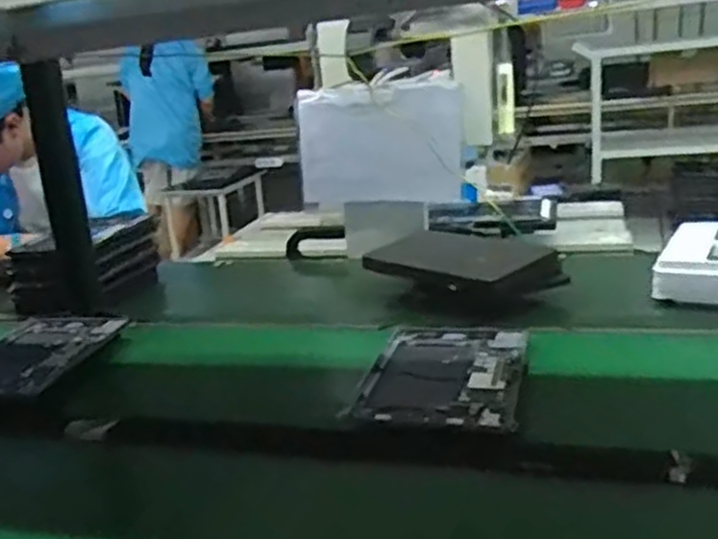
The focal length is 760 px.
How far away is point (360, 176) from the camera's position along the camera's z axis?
1361 mm

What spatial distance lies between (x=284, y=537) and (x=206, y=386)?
0.298m

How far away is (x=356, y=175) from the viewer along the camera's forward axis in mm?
1364

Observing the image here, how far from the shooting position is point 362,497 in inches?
28.80

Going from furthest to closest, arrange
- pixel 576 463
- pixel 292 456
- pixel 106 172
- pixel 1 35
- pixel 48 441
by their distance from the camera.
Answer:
pixel 106 172, pixel 1 35, pixel 48 441, pixel 292 456, pixel 576 463

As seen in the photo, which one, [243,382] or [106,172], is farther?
[106,172]

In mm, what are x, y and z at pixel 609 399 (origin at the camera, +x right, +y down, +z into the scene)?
(254, 133, 809)

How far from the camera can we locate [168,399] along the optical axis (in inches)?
38.52

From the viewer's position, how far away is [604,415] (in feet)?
2.549

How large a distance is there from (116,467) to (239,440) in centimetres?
25.5

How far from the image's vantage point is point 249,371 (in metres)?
0.997

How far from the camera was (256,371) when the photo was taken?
3.262ft

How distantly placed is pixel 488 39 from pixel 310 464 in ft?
3.280

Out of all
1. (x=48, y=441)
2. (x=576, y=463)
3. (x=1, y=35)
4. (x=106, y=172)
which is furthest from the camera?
(x=106, y=172)

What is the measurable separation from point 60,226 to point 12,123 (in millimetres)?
457

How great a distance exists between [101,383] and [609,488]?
0.618 m

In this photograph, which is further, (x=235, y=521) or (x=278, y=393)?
(x=278, y=393)

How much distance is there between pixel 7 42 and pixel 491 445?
0.879 meters

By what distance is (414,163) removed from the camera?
4.309ft

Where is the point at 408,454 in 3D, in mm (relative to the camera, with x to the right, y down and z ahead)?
(45, 176, 733)

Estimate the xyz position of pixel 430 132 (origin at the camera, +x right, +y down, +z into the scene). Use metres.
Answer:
(0.116, -0.230, 1.288)

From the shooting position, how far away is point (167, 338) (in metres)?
1.058

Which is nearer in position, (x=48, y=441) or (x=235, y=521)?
(x=235, y=521)
